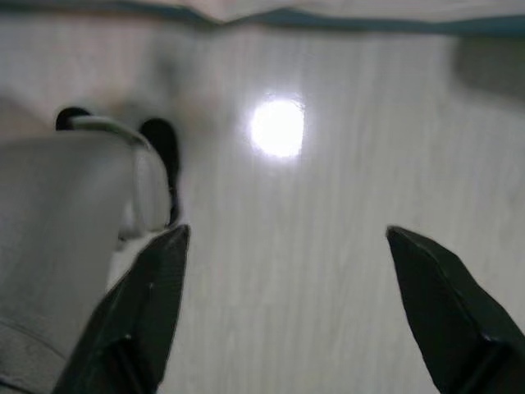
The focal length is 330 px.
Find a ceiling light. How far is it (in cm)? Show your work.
Pixel: (277, 126)
Edges: (276, 98), (276, 157)
Size in pixels = 157 - 98 = 59 px
Real size: about 10.0 cm
Depth = focal length * real size / size in pixels = 330 * 10.0 / 59 = 55.9 cm
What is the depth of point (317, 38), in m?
0.553
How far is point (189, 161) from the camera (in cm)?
57.2
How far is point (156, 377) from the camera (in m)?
0.078
